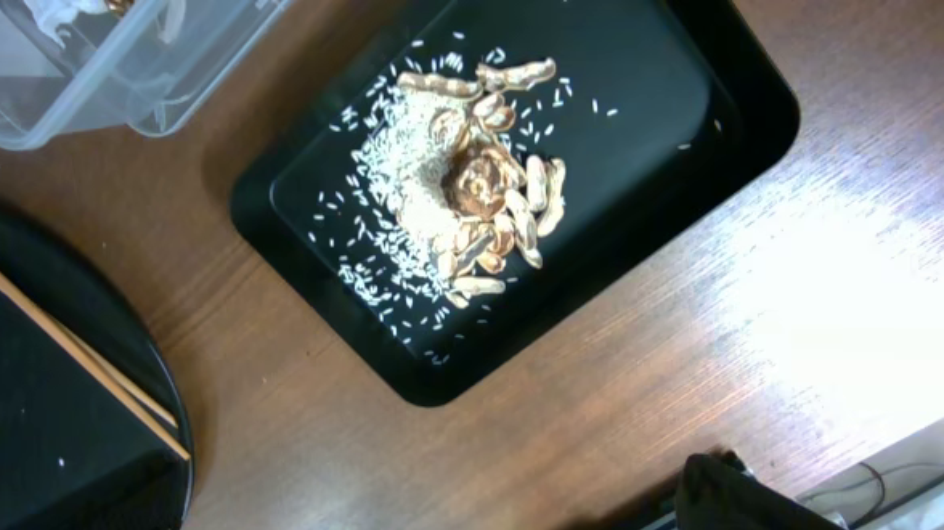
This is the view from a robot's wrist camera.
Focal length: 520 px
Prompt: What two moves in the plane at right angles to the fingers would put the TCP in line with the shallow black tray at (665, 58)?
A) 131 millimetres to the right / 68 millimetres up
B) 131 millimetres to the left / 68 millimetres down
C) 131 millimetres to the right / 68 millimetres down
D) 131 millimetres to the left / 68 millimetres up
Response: A)

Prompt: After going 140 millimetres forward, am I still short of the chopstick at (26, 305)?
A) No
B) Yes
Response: B)

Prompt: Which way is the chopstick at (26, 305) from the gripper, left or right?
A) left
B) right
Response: A)

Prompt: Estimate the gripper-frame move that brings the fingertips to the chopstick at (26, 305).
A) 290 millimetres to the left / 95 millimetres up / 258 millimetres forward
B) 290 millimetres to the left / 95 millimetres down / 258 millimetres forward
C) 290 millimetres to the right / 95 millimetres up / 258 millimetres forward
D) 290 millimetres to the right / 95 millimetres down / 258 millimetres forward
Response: B)

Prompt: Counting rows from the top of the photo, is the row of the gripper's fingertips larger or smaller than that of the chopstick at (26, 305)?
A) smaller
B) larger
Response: B)

